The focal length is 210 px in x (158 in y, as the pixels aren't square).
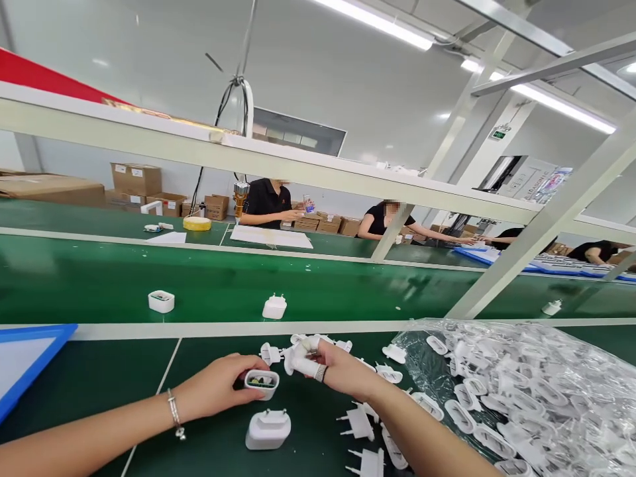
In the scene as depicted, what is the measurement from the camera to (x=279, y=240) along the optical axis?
3.235 feet

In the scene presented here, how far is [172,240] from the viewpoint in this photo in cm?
79.0

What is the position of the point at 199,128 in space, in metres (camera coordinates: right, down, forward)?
(-0.146, -0.179, 0.253)

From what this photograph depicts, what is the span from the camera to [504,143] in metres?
4.33

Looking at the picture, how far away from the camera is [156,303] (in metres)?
0.43

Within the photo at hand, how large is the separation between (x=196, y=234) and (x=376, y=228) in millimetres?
1224

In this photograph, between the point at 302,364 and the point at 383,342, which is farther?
the point at 383,342

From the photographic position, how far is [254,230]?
107.4cm

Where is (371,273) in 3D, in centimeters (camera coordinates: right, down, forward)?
(27.5, 23.9, 110.9)

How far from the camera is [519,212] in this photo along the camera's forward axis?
0.48 meters

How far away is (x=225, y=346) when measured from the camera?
44.0cm

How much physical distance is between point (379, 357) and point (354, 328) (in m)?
0.08

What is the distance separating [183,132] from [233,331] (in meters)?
0.46

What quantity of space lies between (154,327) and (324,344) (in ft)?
1.14

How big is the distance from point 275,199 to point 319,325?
1095 millimetres

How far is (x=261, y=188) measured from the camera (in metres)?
1.26

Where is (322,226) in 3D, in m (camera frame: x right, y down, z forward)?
(0.083, -0.303, 4.111)

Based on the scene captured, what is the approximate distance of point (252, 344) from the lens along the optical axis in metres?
0.44

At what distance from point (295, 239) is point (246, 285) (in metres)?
0.37
